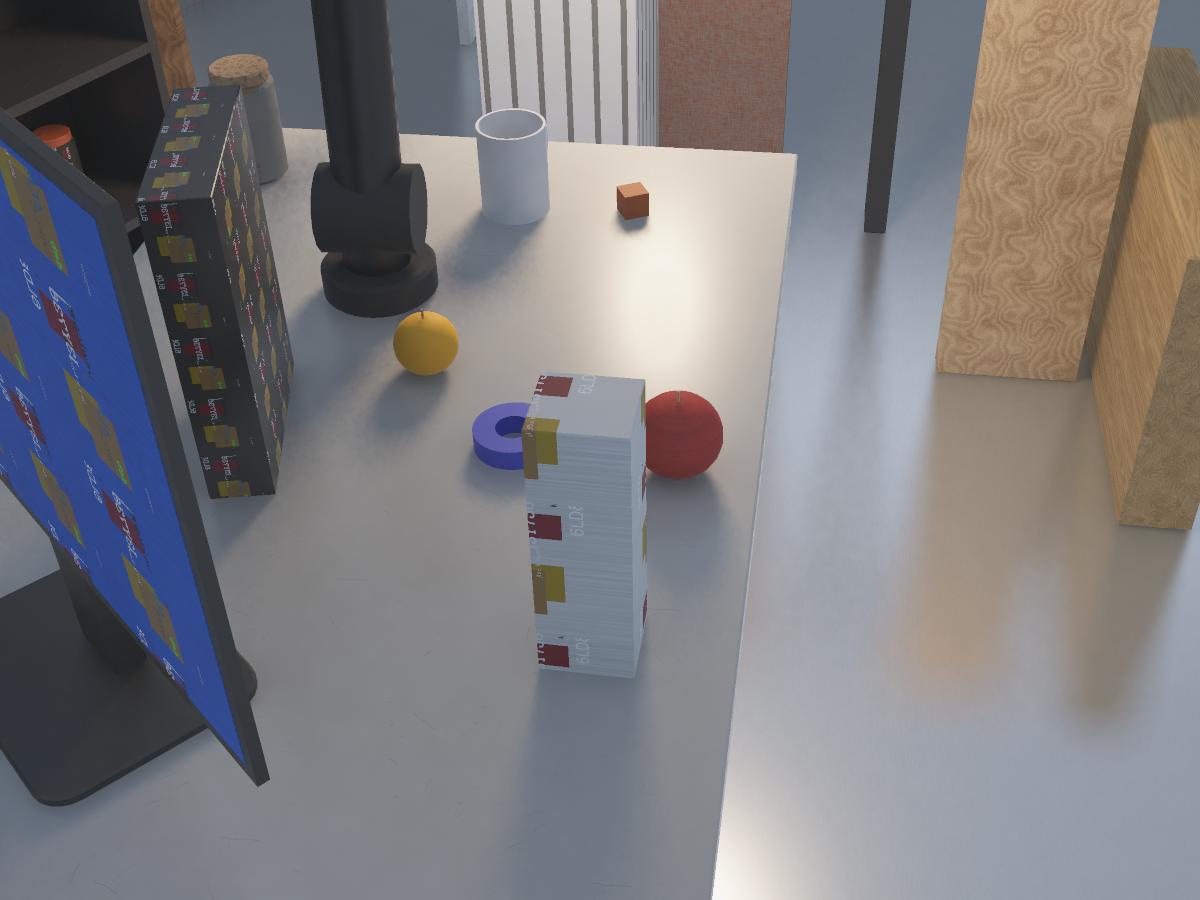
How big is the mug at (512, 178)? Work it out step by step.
Actual size ≈ 12.6 cm
Edges: (510, 109), (514, 224)
Size in pixels = √((514 − 510)² + (224 − 109)²) = 115 px
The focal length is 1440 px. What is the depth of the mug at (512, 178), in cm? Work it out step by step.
Depth = focal length × actual size / size in pixels = 1440 × 12.6 / 115 = 157.8 cm
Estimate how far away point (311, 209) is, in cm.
137.8
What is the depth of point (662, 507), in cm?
119.8
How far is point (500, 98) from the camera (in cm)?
275.7
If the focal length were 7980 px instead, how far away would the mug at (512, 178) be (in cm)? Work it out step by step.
Depth = focal length × actual size / size in pixels = 7980 × 12.6 / 115 = 874.3 cm
